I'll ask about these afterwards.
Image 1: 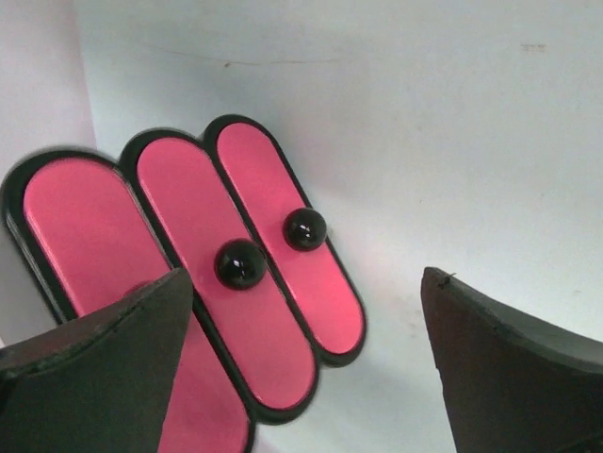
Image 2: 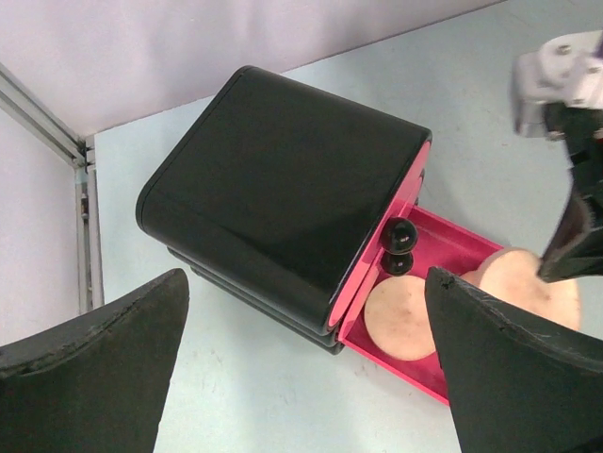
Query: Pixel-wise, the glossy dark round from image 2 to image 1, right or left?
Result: Left.
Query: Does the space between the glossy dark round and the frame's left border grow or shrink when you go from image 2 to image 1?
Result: Shrink.
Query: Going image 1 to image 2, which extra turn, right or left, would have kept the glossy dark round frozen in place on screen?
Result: Right.
